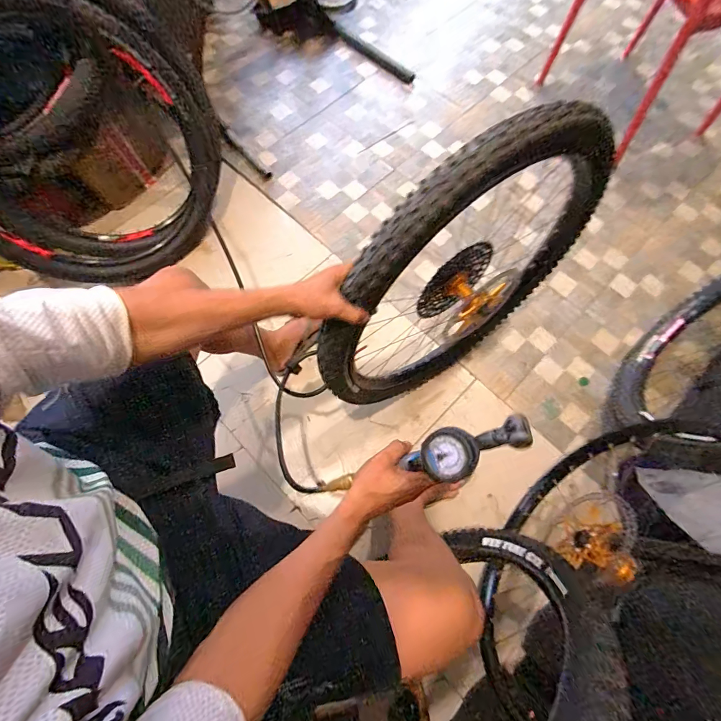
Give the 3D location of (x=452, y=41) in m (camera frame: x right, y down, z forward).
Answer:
(0.388, -1.349, 1.583)

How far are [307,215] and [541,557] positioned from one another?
115.4 cm

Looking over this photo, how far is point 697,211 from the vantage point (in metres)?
1.29

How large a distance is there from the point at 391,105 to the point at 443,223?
4.131 feet

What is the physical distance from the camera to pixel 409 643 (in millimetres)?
447

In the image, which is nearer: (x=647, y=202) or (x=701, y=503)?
(x=701, y=503)

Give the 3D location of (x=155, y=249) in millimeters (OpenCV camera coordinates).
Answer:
(-659, -357, 1205)

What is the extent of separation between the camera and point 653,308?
116.4 cm

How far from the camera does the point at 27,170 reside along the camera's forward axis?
109.4 centimetres

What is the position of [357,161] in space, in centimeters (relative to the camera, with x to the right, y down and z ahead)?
(-1.0, -71.3, 134.4)

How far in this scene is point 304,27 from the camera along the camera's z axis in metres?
1.57

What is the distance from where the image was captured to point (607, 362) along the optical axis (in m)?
1.09

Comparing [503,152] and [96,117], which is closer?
[503,152]

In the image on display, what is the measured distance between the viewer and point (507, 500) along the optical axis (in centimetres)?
96.2

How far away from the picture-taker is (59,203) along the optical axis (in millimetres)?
1194

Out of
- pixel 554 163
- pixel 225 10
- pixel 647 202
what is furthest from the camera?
pixel 225 10

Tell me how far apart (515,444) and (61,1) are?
4.313 ft

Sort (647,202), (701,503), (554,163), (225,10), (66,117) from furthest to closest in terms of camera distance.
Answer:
(225,10) > (647,202) > (66,117) > (701,503) > (554,163)

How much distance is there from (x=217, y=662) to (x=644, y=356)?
1185 mm

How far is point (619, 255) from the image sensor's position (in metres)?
1.24

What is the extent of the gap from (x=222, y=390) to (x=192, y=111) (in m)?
0.90

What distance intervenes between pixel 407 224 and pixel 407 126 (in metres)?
1.17

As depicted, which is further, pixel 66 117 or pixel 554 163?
pixel 66 117
